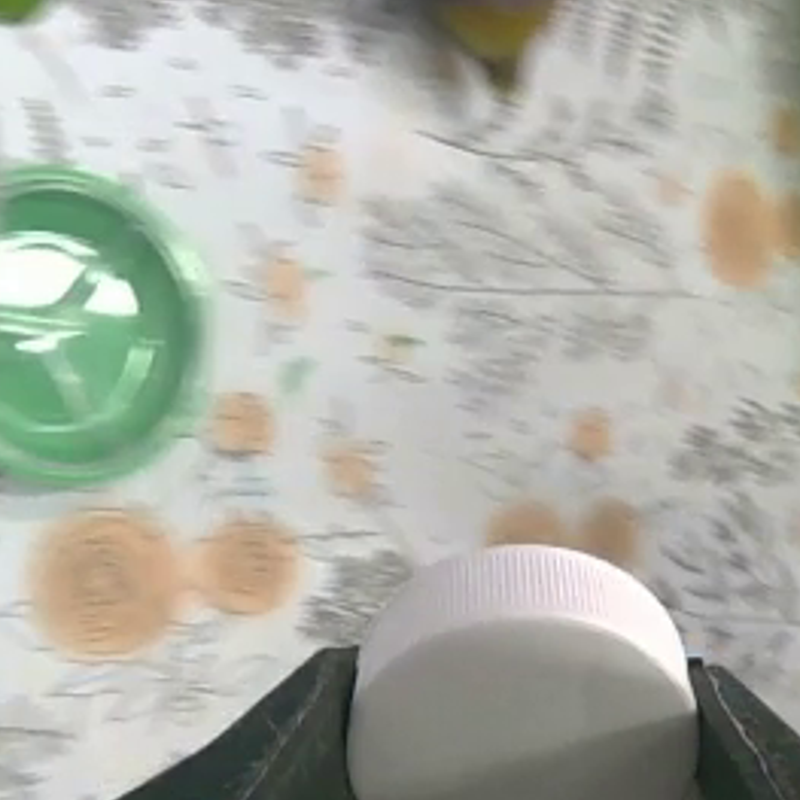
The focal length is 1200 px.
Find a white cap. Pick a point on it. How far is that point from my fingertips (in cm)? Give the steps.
Where the fingertips would meet: at (524, 691), depth ≈ 14.9 cm
White cap: at (521, 716), depth ≈ 12.6 cm
Forward = object depth - fingertip depth = 12.6 - 14.9 = -2.3 cm
Right of the fingertips ≈ 0.0 cm
Down from the fingertips ≈ 0.0 cm
Distance = sqrt(forward^2 + right^2 + down^2) = sqrt((-2.3)^2 + 0.0^2 + 0.0^2) = 2.3 cm
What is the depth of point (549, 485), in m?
0.412
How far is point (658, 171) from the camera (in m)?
0.443
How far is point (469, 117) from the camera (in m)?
0.380
